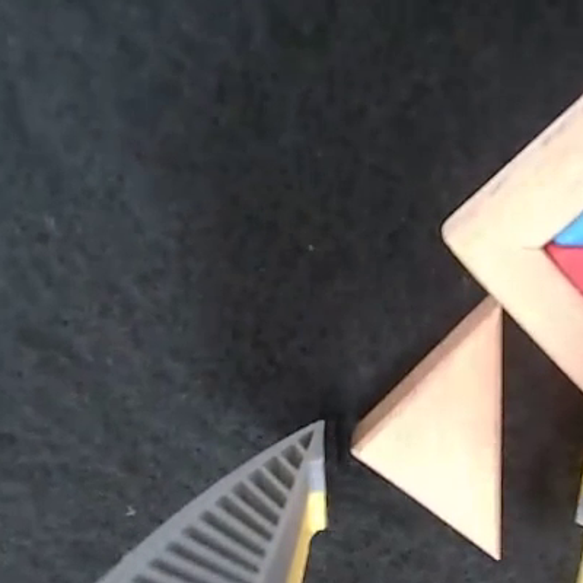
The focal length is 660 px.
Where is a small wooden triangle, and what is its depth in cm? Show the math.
Position in the image: (448, 439)
Endpoints: (356, 427), (500, 427)
Size in pixels = 500 − 356 = 144 px
Actual size ≈ 2.4 cm
Distance = focal length × actual size ÷ size in pixels = 660 × 2.4 ÷ 144 = 11.0 cm
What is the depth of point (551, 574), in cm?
12.5
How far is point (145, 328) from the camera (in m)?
0.106
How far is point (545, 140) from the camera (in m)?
0.089
